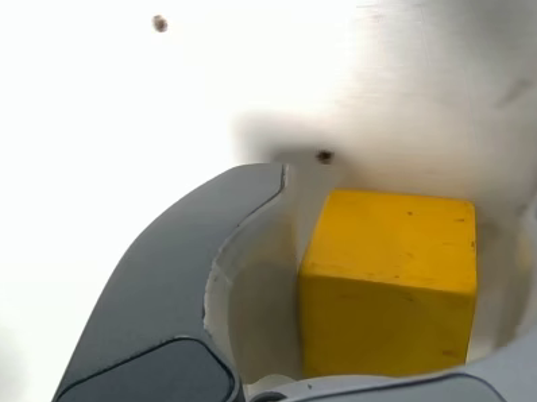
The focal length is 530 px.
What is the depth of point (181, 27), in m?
0.14
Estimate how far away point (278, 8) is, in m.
0.13
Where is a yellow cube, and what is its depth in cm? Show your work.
Location: (389, 270)
Opposite edges: (300, 283), (475, 283)
Span in the image = 475 - 300 = 175 px
Physical span ~ 3.9 cm
Depth = focal length * physical span / span in the image = 530 * 3.9 / 175 = 11.8 cm
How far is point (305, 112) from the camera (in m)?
0.14
